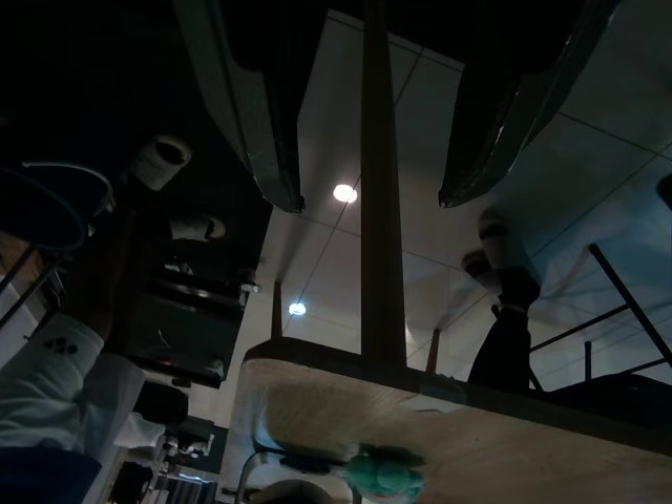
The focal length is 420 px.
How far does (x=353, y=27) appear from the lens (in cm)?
81.5

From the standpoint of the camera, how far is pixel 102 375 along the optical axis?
2.997 feet

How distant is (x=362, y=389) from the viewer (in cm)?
31.3

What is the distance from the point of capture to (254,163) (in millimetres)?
81

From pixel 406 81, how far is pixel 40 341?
950 millimetres

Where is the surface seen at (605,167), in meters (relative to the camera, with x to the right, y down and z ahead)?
(0.661, -0.224, 1.014)

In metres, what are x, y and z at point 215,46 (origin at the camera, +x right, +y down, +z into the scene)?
(-0.018, -0.032, 0.063)

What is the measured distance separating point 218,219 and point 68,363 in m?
0.594

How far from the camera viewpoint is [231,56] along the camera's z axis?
0.064 metres

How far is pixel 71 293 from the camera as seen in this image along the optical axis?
97.3 centimetres

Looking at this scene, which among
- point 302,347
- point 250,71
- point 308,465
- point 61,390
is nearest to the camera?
point 250,71

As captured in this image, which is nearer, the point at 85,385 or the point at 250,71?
the point at 250,71

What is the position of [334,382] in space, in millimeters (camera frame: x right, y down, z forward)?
(-1, 93, 313)

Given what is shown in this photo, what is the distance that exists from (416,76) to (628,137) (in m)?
0.511

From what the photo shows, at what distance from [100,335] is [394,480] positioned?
760mm

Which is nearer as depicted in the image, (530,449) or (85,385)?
(530,449)

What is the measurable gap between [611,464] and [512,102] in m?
0.420

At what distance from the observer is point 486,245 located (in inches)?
50.49

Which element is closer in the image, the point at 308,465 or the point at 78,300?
the point at 308,465

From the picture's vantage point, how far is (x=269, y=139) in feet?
0.250

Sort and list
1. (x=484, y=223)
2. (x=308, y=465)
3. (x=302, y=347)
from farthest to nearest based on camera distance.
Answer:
1. (x=484, y=223)
2. (x=308, y=465)
3. (x=302, y=347)

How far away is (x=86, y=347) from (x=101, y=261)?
249mm

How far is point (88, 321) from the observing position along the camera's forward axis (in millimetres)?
919
